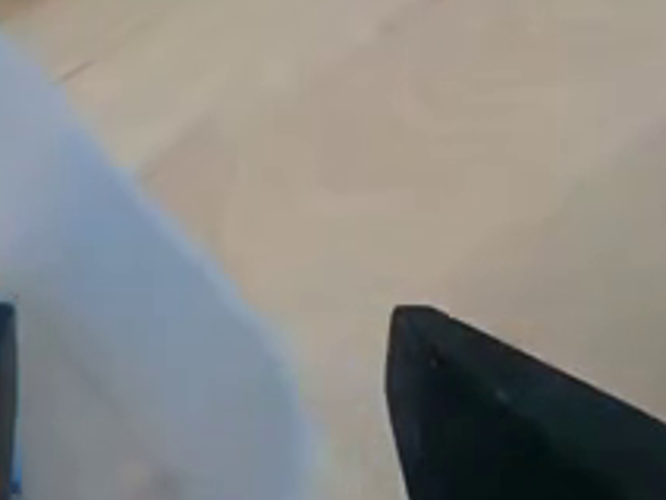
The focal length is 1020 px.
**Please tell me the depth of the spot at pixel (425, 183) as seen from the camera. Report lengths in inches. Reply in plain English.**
In this image, the depth of the spot at pixel (425, 183) is roughly 8.1 inches.

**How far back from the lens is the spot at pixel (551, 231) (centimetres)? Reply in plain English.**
The estimated depth of the spot at pixel (551, 231) from the camera is 20.7 centimetres.

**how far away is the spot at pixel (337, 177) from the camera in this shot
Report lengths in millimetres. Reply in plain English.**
The distance from the camera to the spot at pixel (337, 177) is 202 millimetres.

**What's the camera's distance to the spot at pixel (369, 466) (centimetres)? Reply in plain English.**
The spot at pixel (369, 466) appears at a camera distance of 18.2 centimetres.

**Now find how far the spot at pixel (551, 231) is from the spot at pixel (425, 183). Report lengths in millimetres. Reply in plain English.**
The distance of the spot at pixel (425, 183) from the spot at pixel (551, 231) is about 25 millimetres.

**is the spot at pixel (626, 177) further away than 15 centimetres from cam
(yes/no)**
Yes.

